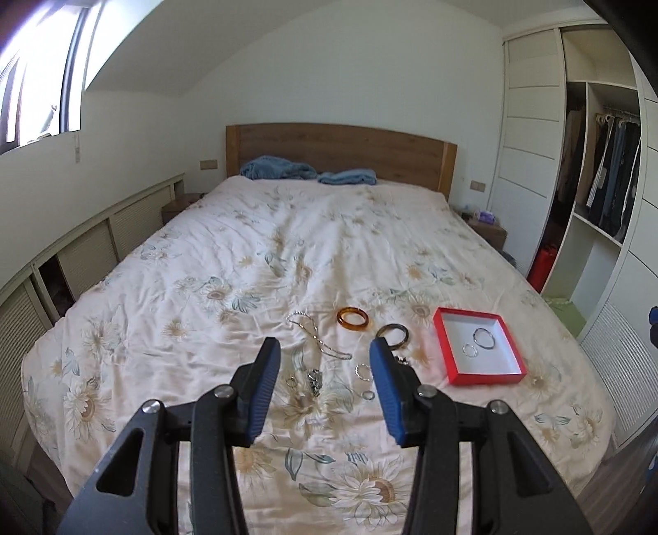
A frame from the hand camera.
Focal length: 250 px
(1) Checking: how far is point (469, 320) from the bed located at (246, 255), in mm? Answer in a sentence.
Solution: The distance from point (469, 320) to the bed located at (246, 255) is 709 millimeters.
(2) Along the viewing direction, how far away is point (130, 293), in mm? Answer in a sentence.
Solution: Point (130, 293) lies at roughly 589 millimeters from the camera.
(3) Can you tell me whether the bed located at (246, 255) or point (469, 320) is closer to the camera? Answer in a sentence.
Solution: Looking at the bed located at (246, 255) and point (469, 320), what sits nearer the lens is point (469, 320).
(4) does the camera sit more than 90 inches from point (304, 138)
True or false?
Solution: False
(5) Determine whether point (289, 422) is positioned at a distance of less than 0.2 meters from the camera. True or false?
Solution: False
